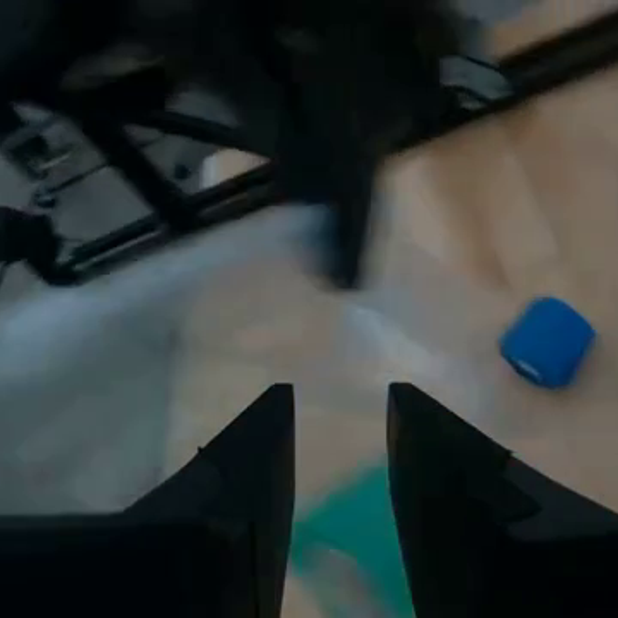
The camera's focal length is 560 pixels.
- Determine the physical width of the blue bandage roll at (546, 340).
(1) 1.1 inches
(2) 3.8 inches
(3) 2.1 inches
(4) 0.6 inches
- (3) 2.1 inches
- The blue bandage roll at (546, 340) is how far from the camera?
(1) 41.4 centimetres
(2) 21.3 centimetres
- (1) 41.4 centimetres
